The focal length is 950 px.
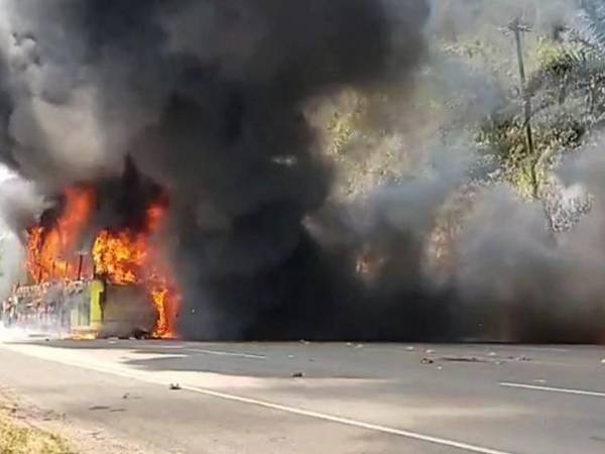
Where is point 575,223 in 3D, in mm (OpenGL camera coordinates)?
(7769, 101, -27188)

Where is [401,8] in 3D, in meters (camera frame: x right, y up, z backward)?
(2.90, 6.37, -27.84)

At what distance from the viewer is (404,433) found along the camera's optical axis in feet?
25.1

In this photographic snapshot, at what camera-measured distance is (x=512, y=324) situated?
1018 inches

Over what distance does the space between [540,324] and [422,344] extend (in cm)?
406

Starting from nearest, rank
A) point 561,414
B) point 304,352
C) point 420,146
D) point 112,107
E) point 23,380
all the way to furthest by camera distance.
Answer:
point 561,414, point 23,380, point 304,352, point 112,107, point 420,146

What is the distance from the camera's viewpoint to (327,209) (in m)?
29.5

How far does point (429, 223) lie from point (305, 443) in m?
23.0

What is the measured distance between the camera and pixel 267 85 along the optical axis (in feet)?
91.1

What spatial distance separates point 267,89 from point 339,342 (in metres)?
8.04

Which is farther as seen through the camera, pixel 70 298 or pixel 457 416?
pixel 70 298

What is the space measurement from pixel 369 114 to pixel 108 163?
28.5 feet

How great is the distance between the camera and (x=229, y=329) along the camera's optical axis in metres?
27.5

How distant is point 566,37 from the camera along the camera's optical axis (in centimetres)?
3106

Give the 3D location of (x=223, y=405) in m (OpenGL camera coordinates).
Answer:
(-0.82, -1.85, -9.90)

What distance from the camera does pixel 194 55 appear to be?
27.3m

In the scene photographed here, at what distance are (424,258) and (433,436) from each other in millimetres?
21915

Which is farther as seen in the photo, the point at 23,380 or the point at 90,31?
the point at 90,31

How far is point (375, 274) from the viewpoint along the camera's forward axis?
1145 inches

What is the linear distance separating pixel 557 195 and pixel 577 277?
471 cm

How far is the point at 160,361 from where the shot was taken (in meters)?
16.5

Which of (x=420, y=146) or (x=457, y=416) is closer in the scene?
(x=457, y=416)

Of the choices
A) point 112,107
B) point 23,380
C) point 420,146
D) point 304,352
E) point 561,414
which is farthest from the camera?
point 420,146
